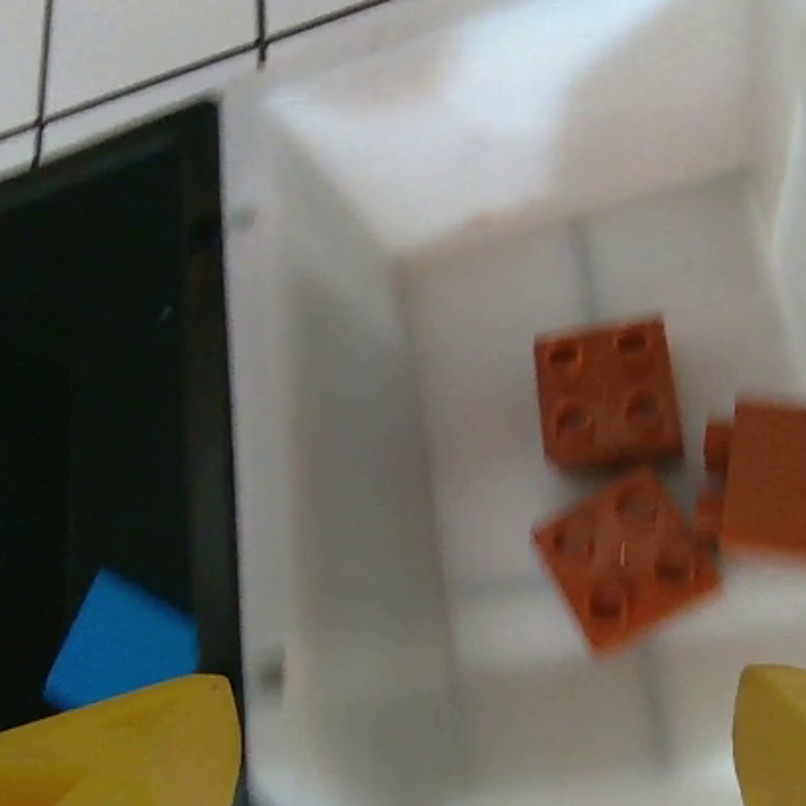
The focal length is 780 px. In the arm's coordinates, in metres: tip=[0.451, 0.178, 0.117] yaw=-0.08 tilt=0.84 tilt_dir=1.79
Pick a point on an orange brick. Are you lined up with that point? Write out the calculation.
Orange brick: pixel (777, 451)
Spot straight below the gripper: (613, 701)
Gap right in the image ~ 0.042 m
Gap up in the image ~ 0.047 m
Image right, in the arm's axes = (cos(yaw), sin(yaw)) = (cos(-0.08), sin(-0.08)) = (0.997, -0.080)
Image up, in the arm's axes = (-sin(yaw), cos(yaw)) = (0.080, 0.997)
Move = gap right * image right + gap up * image up = 0.042 * (0.997, -0.080) + 0.047 * (0.080, 0.997) = (0.046, 0.043) m
Target = tip + move = (0.451, 0.178) + (0.046, 0.043) = (0.497, 0.221) m
Length of the move = sqrt(0.046**2 + 0.043**2) = 0.063 m
Lined up (within 0.02 m)? 0.063 >= 0.02, so no
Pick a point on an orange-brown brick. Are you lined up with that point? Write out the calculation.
Orange-brown brick: pixel (619, 554)
Spot straight below the gripper: (613, 701)
Gap right in the image ~ 0.008 m
Gap up in the image ~ 0.031 m
Image right, in the arm's axes = (cos(yaw), sin(yaw)) = (cos(-0.08), sin(-0.08)) = (0.997, -0.080)
Image up, in the arm's axes = (-sin(yaw), cos(yaw)) = (0.080, 0.997)
Move = gap right * image right + gap up * image up = 0.008 * (0.997, -0.080) + 0.031 * (0.080, 0.997) = (0.010, 0.030) m
Target = tip + move = (0.451, 0.178) + (0.010, 0.030) = (0.461, 0.208) m
Length of the move = sqrt(0.010**2 + 0.030**2) = 0.032 m
Lined up (within 0.02 m)? 0.032 >= 0.02, so no
